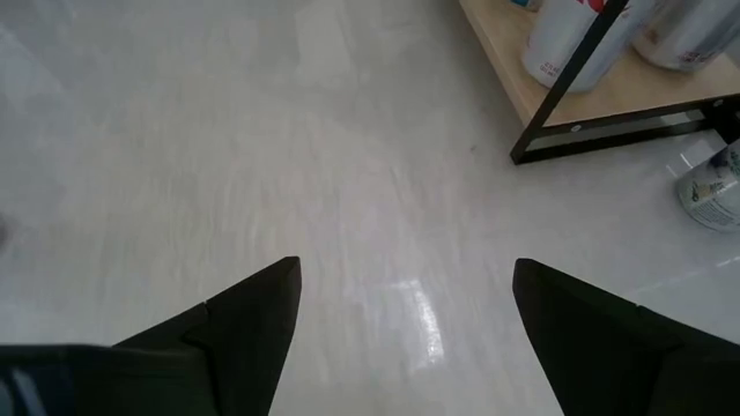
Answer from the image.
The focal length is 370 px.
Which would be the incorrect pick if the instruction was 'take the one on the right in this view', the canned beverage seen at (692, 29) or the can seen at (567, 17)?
the can

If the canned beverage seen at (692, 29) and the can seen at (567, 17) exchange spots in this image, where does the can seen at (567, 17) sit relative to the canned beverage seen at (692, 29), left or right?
right

